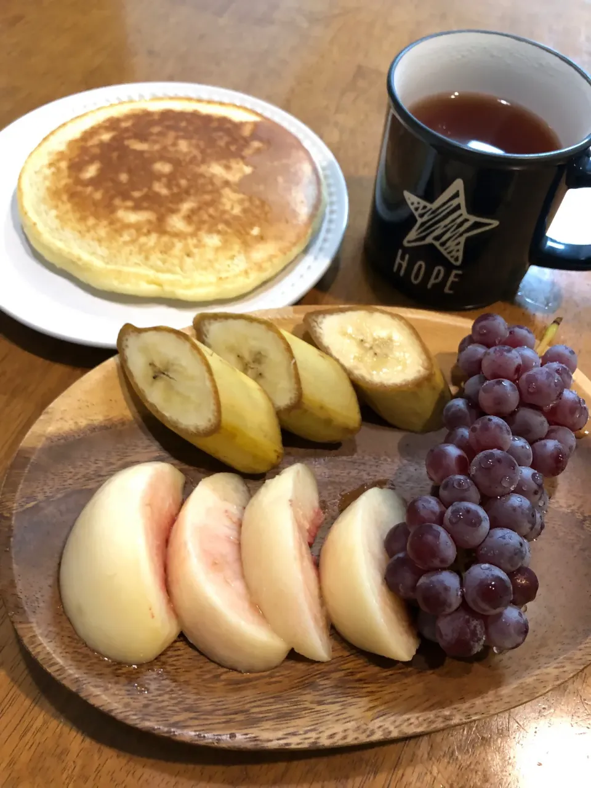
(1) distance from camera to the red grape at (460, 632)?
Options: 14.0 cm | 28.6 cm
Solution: 28.6 cm
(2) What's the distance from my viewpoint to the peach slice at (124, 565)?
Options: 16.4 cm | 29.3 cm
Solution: 29.3 cm
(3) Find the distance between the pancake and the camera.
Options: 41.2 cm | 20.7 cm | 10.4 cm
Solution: 41.2 cm
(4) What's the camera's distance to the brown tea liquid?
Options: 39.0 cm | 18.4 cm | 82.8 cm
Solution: 39.0 cm
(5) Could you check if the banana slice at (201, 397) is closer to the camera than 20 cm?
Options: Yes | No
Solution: No
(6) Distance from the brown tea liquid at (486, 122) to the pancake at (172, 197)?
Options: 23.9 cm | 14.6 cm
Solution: 14.6 cm
